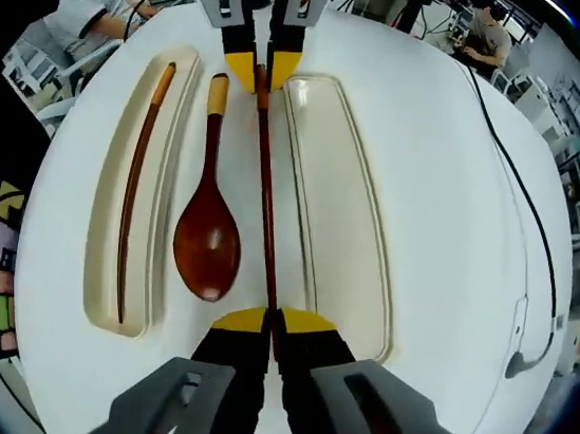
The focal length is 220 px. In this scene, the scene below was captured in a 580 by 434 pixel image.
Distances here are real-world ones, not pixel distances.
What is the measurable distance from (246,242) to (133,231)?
7.8cm

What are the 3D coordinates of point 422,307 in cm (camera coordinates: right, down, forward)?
(9.6, 6.6, 13.2)

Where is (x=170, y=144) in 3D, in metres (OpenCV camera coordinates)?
(-0.087, -0.053, 0.141)

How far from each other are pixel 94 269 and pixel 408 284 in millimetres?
211

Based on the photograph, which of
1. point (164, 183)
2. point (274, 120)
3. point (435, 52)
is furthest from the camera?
point (435, 52)

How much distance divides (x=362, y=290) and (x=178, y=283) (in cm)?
11.4

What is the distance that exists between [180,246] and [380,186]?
0.140m

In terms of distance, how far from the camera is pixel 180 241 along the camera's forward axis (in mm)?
116

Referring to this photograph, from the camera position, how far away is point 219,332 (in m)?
0.078

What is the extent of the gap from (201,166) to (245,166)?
3.1 centimetres

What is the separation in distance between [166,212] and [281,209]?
75 mm

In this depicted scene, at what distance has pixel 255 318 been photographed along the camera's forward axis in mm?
93

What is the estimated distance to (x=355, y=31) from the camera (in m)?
0.228

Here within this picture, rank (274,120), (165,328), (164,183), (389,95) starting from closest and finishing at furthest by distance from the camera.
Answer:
(165,328)
(164,183)
(274,120)
(389,95)

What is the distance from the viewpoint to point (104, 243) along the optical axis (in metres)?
0.112

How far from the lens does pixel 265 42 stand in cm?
19.1

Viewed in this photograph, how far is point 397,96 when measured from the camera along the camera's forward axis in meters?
0.188

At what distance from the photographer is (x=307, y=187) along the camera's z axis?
5.72 inches

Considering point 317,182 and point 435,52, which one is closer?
point 317,182

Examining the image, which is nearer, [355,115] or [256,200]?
[256,200]

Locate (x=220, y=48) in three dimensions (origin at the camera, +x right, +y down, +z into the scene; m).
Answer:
(-0.073, -0.184, 0.182)

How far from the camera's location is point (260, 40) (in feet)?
0.632
